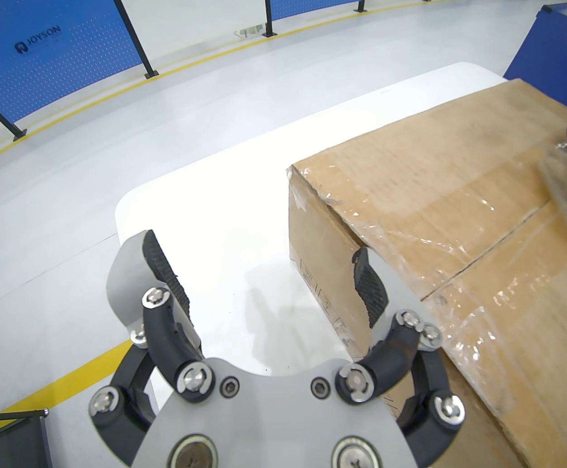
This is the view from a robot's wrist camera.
Estimate depth: the spot at <385, 138>.
Answer: About 6.9 inches
Which one is less deep in the scene, the spot at <485, 204> or the spot at <101, 25>?
Answer: The spot at <485, 204>
Compute the depth of the spot at <236, 120> in camera coordinates.
Answer: About 63.6 inches
Between the spot at <279, 288> and the spot at <191, 382>, which is further from where the shot was taken?
Answer: The spot at <279, 288>
Determine whether the spot at <403, 126> is positioned at a distance of less than 3.2 inches from the camera. Write 1 for yes and 0 for no.
Answer: 0
